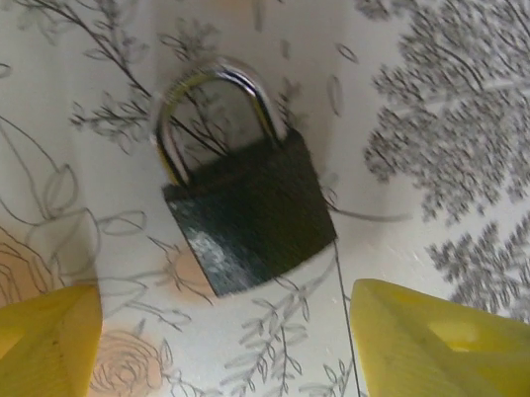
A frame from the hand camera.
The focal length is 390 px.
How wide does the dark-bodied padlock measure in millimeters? It measures about 31 millimeters.
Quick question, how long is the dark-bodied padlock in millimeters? Roughly 48 millimeters.
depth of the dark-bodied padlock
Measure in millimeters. Maybe 80 millimeters.
